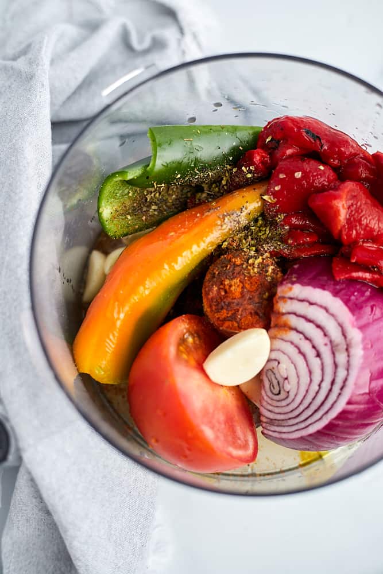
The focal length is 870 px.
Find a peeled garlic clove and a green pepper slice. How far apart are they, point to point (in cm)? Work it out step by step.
Peeled garlic clove: at (239, 357), depth: about 33.6 cm
Green pepper slice: at (172, 170), depth: about 36.2 cm
Offset in the image plane: about 8.1 cm
Depth offset = 36.2 - 33.6 = 2.6 cm
Straight-line distance = sqrt(offset in the image plane^2 + depth offset^2) = sqrt(8.1^2 + 2.6^2) = 8.5 cm
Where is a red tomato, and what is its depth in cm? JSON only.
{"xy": [189, 401], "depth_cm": 33.3}
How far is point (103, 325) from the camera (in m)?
0.352
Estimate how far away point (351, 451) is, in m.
0.378
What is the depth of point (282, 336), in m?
0.341
